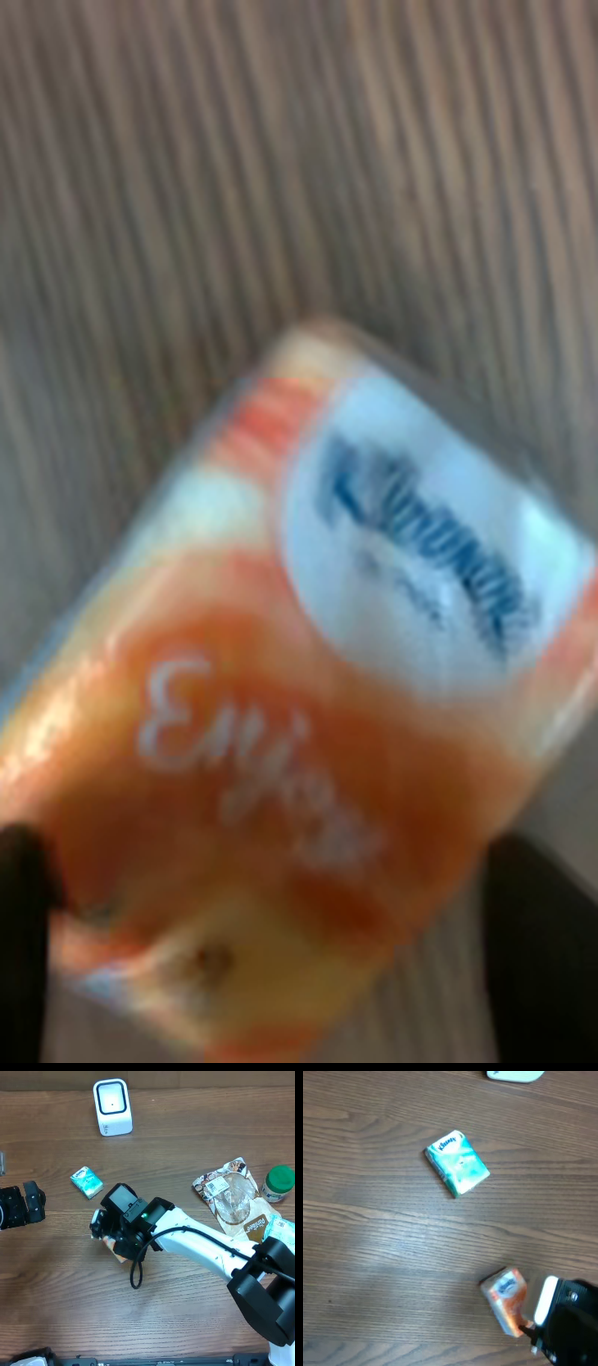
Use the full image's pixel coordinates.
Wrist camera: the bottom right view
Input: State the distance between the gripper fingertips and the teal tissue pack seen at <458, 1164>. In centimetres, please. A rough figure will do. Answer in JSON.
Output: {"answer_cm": 27}
